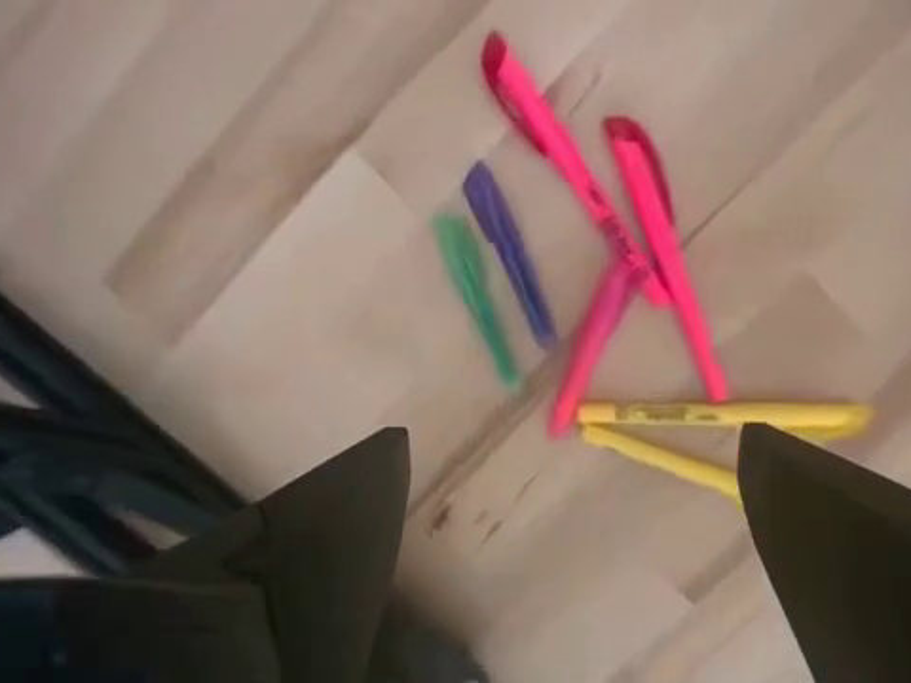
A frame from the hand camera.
Using only one horizontal arrow key, which one, left or right, walks a crosshair from the pink marker at pixel (634,152) onto the green marker at pixel (458,243)?

Left

If a robot used the green marker at pixel (458,243)'s position as its estimate of where the pink marker at pixel (634,152) is, which way would that estimate be off in the image, right or left?

Left

